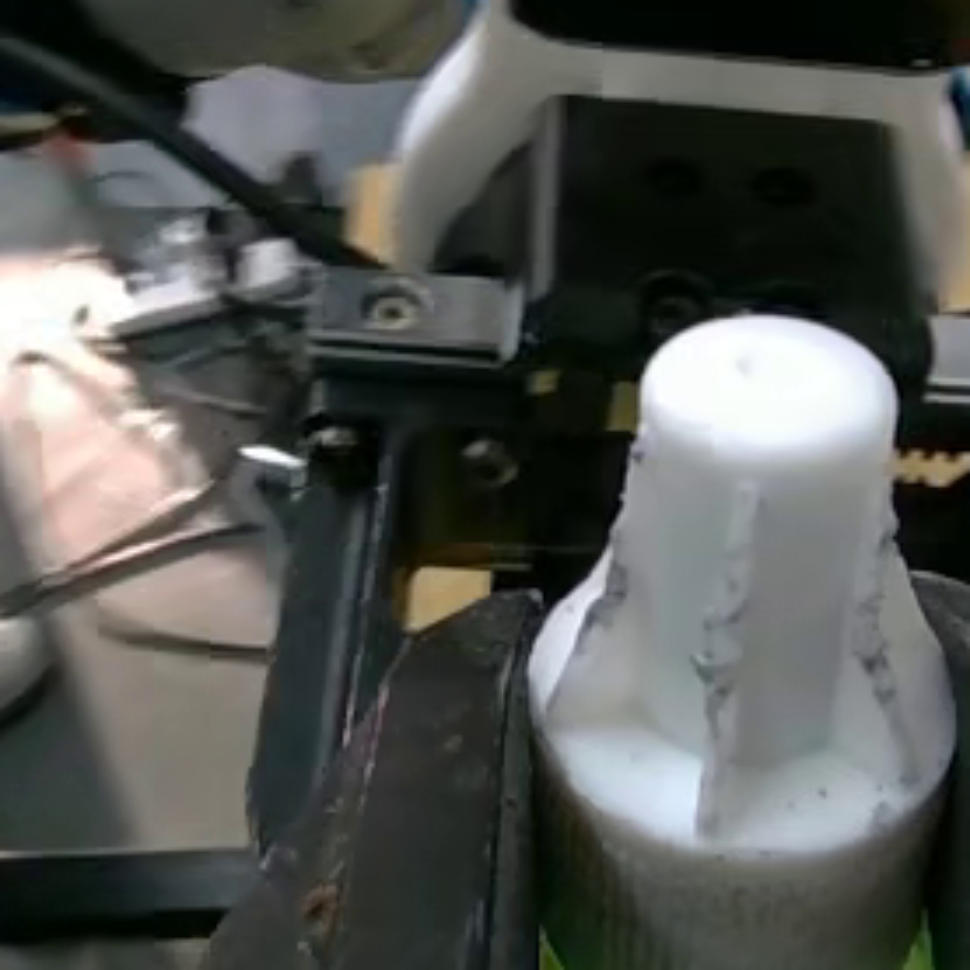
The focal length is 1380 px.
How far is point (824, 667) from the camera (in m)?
0.073
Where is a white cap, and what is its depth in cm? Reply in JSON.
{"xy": [737, 681], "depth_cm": 7.1}
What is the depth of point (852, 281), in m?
0.124
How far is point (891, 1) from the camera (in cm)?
10.8
